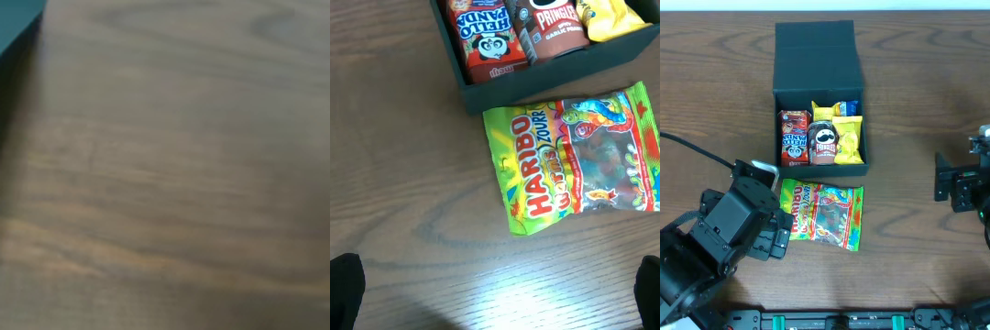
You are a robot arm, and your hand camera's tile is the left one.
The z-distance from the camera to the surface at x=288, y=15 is 561 millimeters.
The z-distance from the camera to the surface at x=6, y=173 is 439 millimeters.
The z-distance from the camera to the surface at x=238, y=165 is 456 millimeters.
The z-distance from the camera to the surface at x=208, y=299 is 390 millimeters.
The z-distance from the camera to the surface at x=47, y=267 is 397 millimeters.
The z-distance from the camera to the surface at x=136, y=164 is 452 millimeters.
